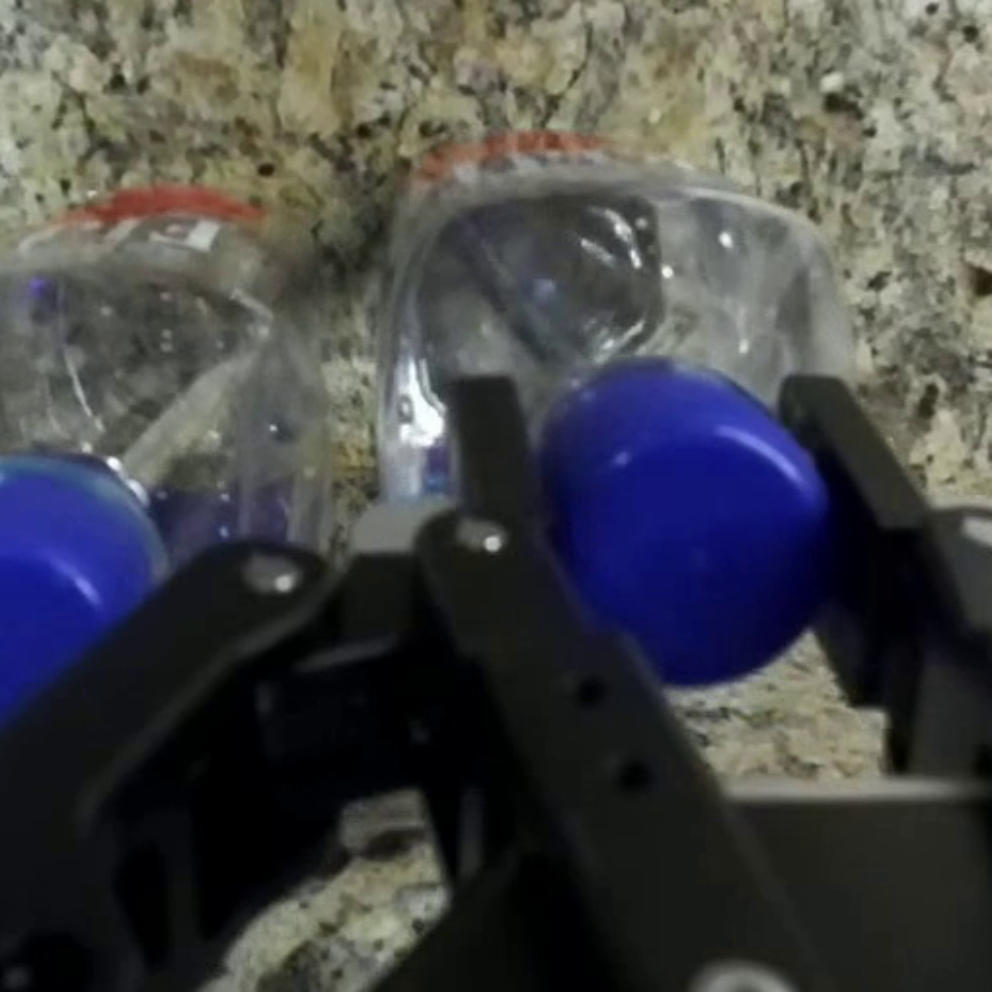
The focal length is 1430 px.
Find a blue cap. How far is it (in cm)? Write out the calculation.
Pixel: (683, 482)
Endpoints: (572, 392), (796, 638)
Apparent span = √((796 - 572)² + (638 - 392)²) = 333 px
Physical span ≈ 3.5 cm
Distance from the camera = focal length · physical span / apparent span = 1430 · 3.5 / 333 = 15.0 cm
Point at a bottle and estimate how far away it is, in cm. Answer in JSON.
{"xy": [76, 423], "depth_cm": 18.4}
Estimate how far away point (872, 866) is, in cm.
9.0
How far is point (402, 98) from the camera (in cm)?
30.9
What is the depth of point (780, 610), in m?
0.145
